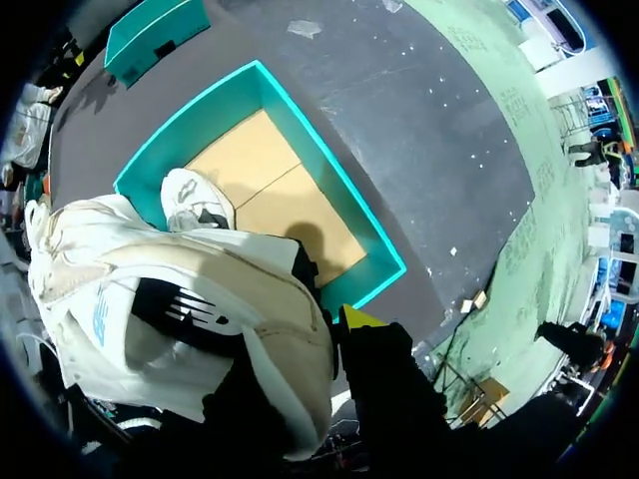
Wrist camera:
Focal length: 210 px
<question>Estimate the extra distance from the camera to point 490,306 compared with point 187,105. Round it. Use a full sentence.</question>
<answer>The depth gap between point 187,105 and the farther point 490,306 is 4 ft.</answer>
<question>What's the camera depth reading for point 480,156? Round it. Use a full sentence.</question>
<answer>The range from the camera to point 480,156 is 4 ft.</answer>
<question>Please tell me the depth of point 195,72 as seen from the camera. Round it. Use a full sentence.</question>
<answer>Point 195,72 is at a depth of 1 ft.</answer>
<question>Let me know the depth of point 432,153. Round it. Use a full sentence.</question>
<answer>In this image, the depth of point 432,153 is roughly 4 ft.</answer>
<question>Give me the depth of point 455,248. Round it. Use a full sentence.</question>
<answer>Point 455,248 appears at a camera distance of 4 ft.</answer>
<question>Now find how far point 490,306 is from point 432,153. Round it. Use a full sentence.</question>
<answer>The distance of point 432,153 from point 490,306 is about 5 ft.</answer>
